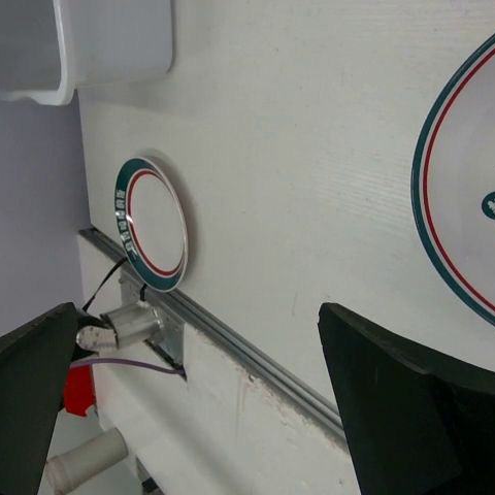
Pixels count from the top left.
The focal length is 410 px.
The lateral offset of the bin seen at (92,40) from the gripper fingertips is 0.101 m left.
